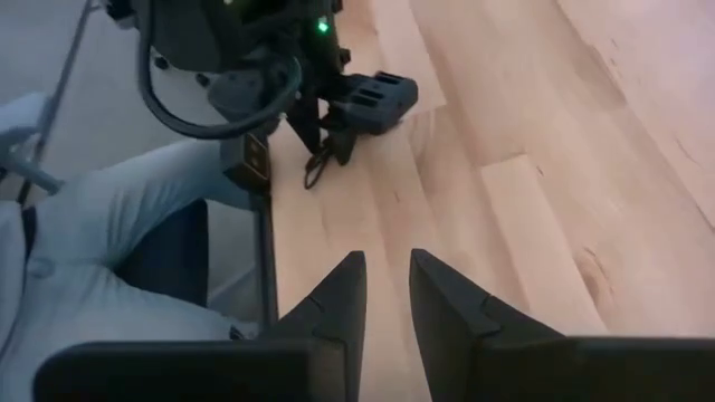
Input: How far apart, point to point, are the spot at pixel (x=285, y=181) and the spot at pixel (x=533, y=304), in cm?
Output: About 25.1 centimetres.
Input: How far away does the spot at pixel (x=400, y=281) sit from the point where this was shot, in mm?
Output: 298 millimetres or so.
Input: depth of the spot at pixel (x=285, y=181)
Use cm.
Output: The spot at pixel (x=285, y=181) sits about 37.7 centimetres away.
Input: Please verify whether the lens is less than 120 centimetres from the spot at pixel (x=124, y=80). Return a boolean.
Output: false
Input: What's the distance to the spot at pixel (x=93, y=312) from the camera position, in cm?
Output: About 57.4 centimetres.
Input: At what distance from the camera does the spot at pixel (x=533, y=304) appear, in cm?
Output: The camera is 26.2 centimetres from the spot at pixel (x=533, y=304).
